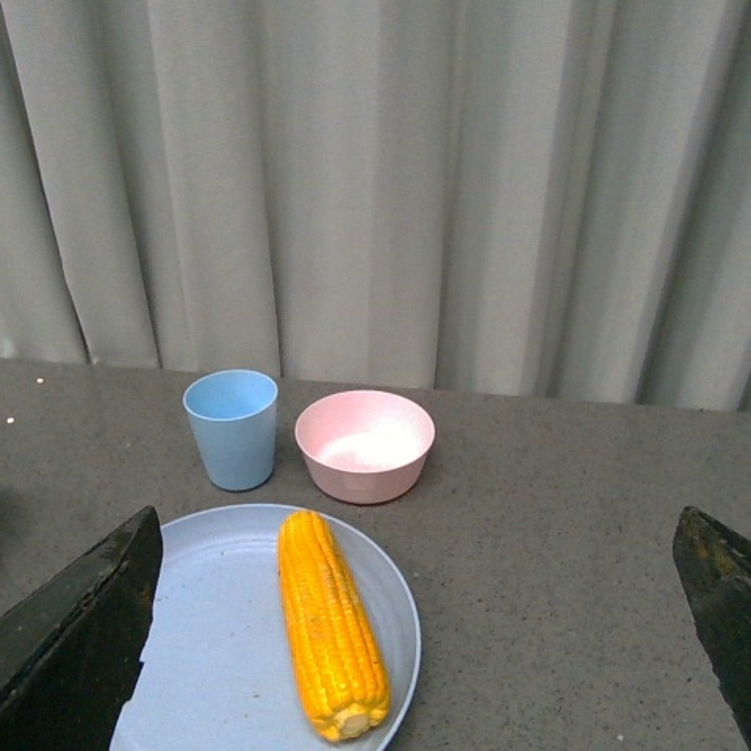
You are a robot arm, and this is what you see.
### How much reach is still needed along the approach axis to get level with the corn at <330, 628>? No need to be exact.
About 0.16m.

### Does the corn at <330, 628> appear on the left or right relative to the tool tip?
Left.

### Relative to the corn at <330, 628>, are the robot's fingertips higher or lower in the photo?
Higher.

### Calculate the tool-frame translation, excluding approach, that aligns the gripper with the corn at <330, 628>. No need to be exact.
Left 0.02m, then down 0.23m.

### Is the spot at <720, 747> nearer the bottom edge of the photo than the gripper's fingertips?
Yes.

